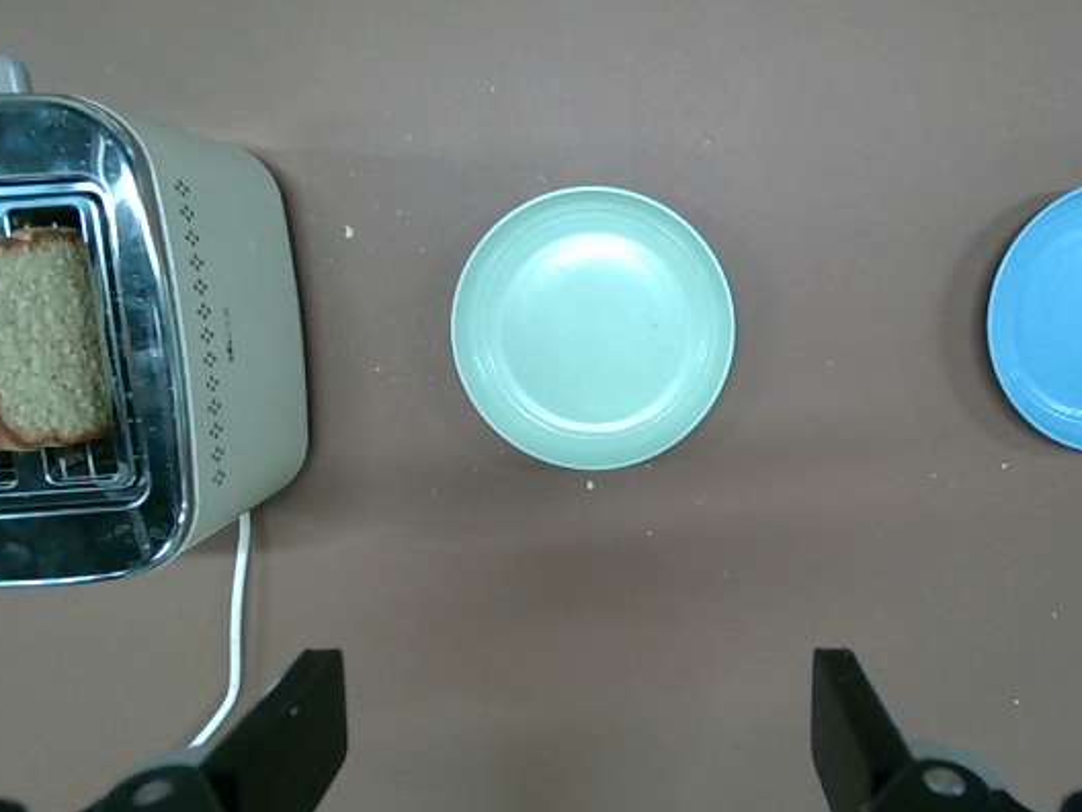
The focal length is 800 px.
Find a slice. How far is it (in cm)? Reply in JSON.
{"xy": [39, 376], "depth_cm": 37.7}
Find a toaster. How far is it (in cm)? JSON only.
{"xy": [177, 212], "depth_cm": 41.1}
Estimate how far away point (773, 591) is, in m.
0.604
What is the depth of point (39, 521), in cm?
40.5
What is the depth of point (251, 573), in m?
0.595
